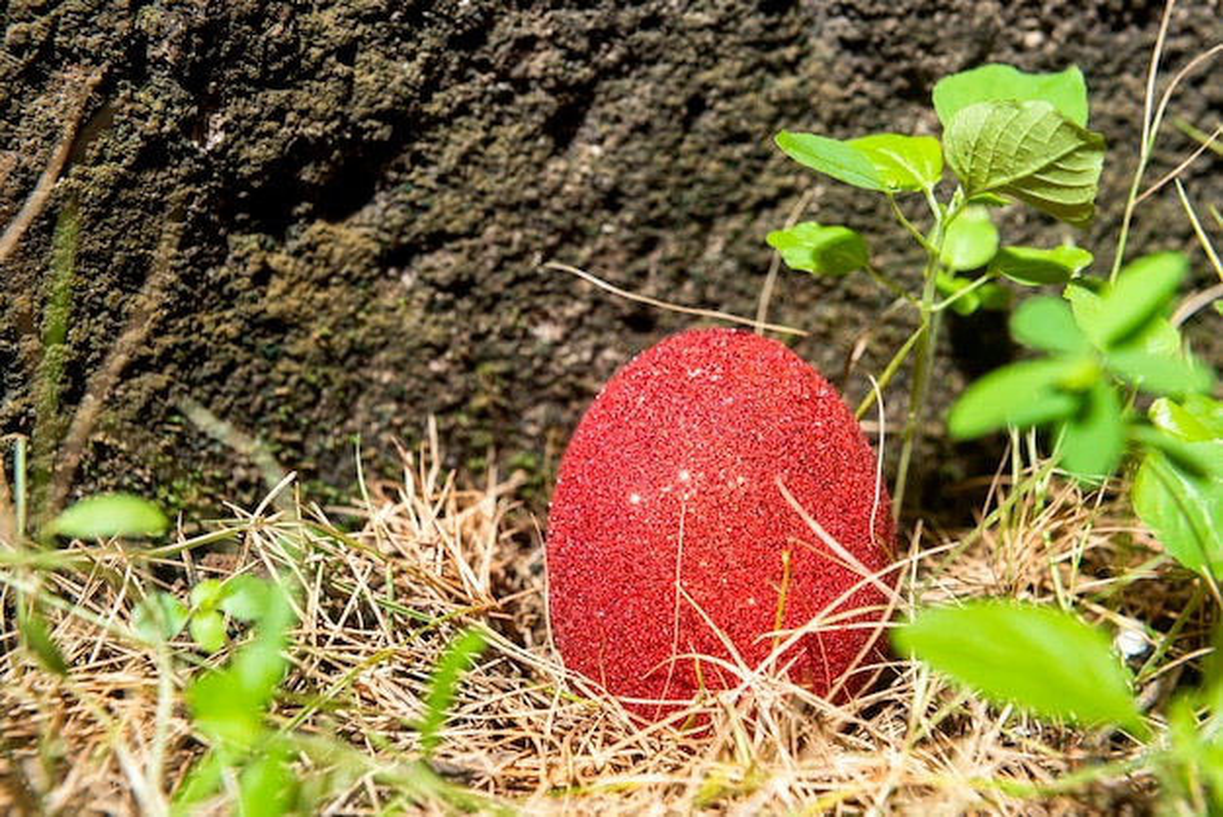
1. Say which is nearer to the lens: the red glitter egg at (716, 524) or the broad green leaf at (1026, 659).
the broad green leaf
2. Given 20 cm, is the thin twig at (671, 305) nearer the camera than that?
no
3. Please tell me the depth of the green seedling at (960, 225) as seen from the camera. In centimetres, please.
27.5 cm
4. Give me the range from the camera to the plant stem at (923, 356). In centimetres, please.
27.2 cm
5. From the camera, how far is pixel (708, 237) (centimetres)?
30.1 cm
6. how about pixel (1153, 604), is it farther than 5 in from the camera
yes
